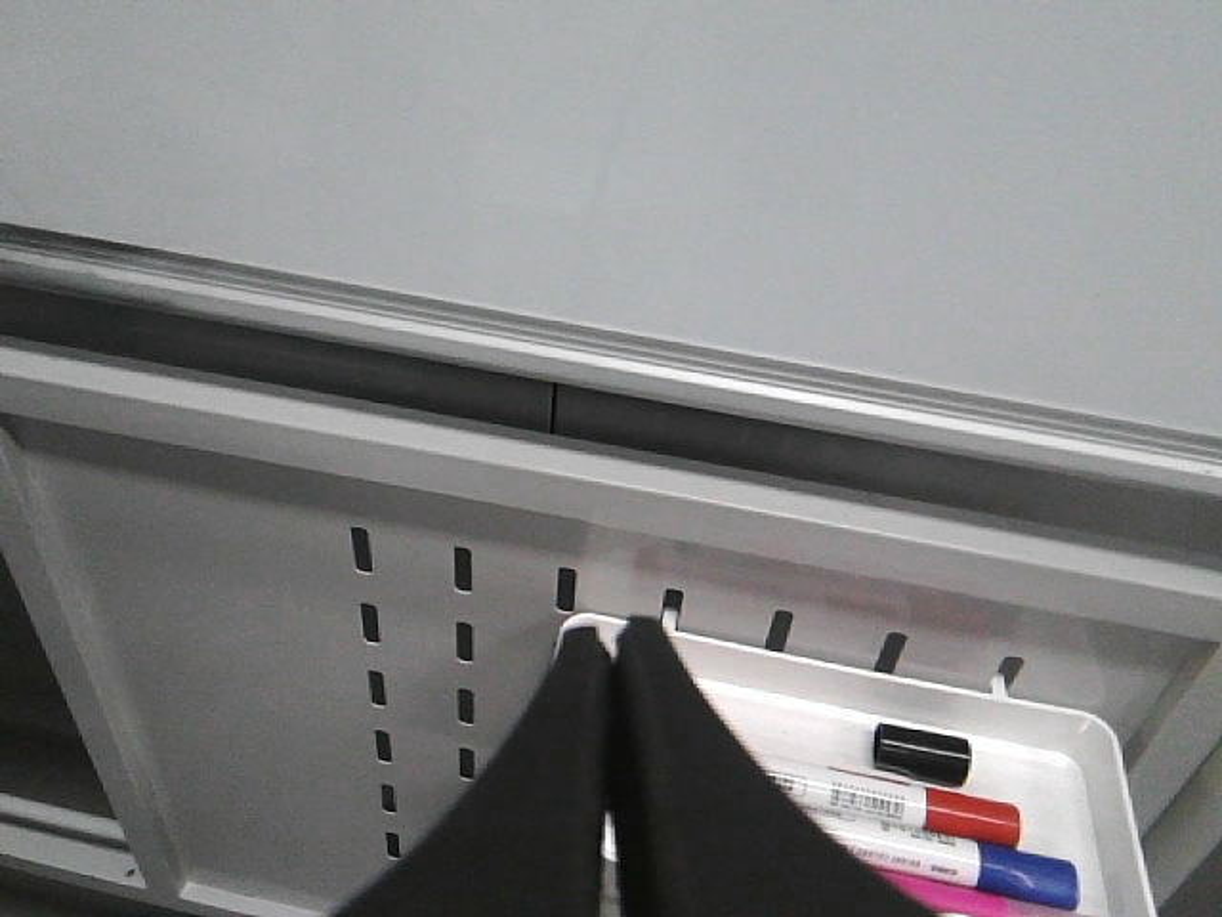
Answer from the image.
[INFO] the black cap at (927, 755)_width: 1.6 cm
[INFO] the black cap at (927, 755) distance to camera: 33.5 cm
